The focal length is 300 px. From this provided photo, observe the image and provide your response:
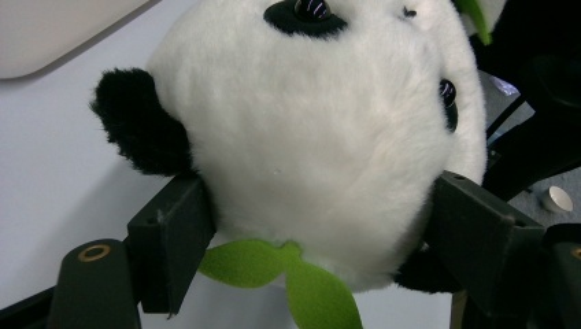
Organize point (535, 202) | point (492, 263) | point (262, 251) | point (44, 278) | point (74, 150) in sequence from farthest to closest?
point (535, 202), point (74, 150), point (44, 278), point (262, 251), point (492, 263)

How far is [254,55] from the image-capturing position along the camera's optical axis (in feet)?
0.239

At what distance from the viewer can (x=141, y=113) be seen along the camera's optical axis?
76mm

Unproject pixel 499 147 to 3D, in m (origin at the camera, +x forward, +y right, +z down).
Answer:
(1.301, 0.921, -0.078)

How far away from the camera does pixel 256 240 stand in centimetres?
8.4

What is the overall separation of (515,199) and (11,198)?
5.112 feet

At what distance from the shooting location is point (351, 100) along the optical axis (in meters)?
0.071

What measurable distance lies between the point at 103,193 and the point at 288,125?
15.2 centimetres

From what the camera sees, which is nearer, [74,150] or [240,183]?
[240,183]

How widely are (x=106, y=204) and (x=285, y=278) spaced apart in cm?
13.6

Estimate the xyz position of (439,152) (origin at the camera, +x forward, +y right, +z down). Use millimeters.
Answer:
(81, 40, -3)

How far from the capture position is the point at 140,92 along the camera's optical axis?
0.077 m

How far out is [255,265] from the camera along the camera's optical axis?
8.3cm

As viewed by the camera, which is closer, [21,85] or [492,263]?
[492,263]

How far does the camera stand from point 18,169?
0.551ft

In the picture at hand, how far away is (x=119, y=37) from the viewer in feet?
0.768

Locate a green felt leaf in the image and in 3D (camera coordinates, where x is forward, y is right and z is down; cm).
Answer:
(302, 281), at (8.3, 0.3, 3.3)

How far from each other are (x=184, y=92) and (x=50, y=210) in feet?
0.469
